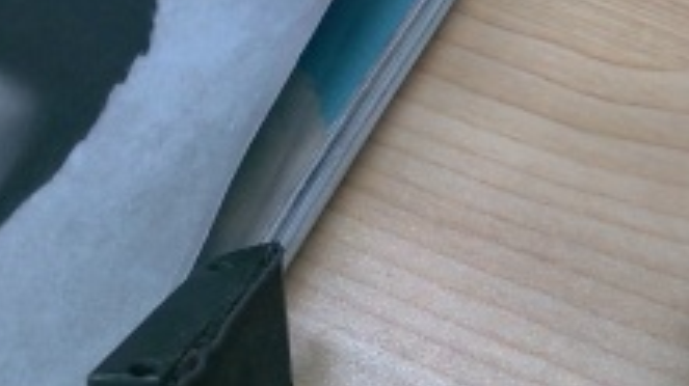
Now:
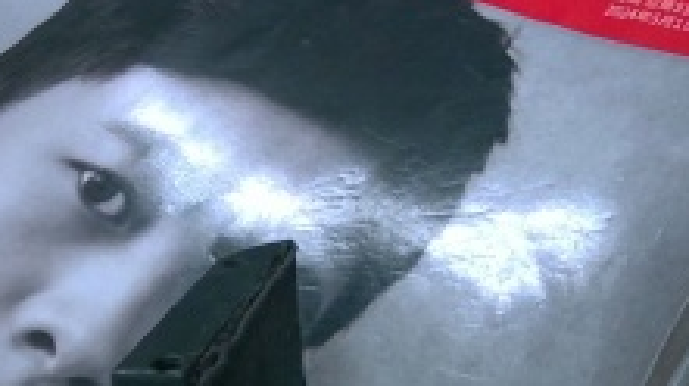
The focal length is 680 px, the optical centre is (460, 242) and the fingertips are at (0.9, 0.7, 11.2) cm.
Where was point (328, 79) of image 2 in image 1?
out of view
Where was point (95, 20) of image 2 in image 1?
out of view
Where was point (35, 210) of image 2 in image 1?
out of view
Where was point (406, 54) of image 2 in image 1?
out of view
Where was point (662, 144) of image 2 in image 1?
[270, 26]
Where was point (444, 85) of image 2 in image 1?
[96, 15]
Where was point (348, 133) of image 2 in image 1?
[4, 69]
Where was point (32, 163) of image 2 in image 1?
out of view
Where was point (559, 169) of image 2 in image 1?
[190, 65]
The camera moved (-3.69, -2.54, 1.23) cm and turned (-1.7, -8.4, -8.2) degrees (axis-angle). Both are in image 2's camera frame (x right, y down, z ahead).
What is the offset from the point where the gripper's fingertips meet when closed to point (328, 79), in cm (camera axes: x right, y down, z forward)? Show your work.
Match in image 1: out of view, so can't triangulate
Estimated depth: about 11.7 cm
Right of the camera = (x - centre x) * depth / focal length = (328 - 460) * 11.7 / 680 = -2.3 cm
Down from the camera = (y - centre y) * depth / focal length = (79 - 242) * 11.7 / 680 = -2.8 cm
Offset = (right, down, depth) - fingertips = (-2.3, -2.8, 11.7) - (0.9, 0.7, 11.2) = (-3.2, -3.5, 0.5) cm
Between the fingers? no
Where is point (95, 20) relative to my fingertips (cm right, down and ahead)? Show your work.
Match in image 1: out of view, so can't triangulate
Estimated depth: about 14.4 cm
Right of the camera = (x - centre x) * depth / focal length = (95 - 460) * 14.4 / 680 = -7.7 cm
Down from the camera = (y - centre y) * depth / focal length = (20 - 242) * 14.4 / 680 = -4.7 cm
Offset = (right, down, depth) - fingertips = (-7.7, -4.7, 14.4) - (0.9, 0.7, 11.2) = (-8.6, -5.4, 3.2) cm
Between the fingers? no
